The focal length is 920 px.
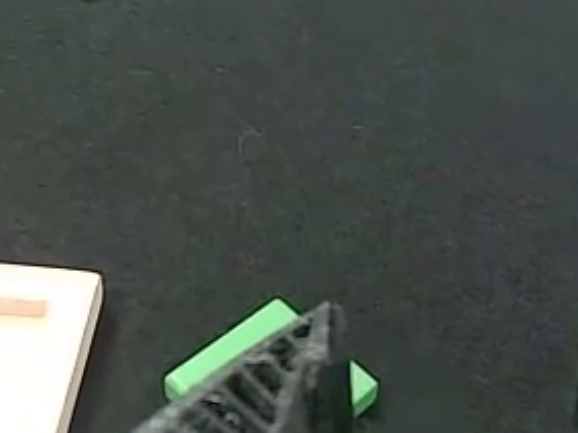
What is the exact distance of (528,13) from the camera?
0.315 metres

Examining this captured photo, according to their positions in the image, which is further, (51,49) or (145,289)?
(51,49)

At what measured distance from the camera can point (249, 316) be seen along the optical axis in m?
0.226

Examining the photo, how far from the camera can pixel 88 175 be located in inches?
9.93

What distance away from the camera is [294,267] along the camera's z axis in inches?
9.29

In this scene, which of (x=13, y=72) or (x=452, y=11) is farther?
(x=452, y=11)

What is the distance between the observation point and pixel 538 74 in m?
0.293

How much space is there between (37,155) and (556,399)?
5.85 inches

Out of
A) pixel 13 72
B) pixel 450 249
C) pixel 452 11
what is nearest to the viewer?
pixel 450 249

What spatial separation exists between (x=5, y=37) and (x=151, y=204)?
0.080 m

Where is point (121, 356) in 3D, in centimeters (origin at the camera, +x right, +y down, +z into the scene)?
(-3.8, 3.2, 21.8)

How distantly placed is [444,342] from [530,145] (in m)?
0.078

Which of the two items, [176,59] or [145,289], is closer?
[145,289]

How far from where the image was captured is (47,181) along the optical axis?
251 mm

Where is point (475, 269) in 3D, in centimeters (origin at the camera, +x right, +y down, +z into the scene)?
(4.9, 1.4, 23.8)

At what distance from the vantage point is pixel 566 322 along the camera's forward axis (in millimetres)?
229

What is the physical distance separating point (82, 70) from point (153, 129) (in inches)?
1.27

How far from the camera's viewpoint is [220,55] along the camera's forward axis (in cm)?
28.7

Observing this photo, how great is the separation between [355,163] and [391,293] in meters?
0.046

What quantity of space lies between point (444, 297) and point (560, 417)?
4.1cm

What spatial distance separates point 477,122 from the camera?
0.275 m

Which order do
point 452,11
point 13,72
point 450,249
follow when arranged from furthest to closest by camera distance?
point 452,11, point 13,72, point 450,249

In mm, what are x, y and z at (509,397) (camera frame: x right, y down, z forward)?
(52, 43, 215)
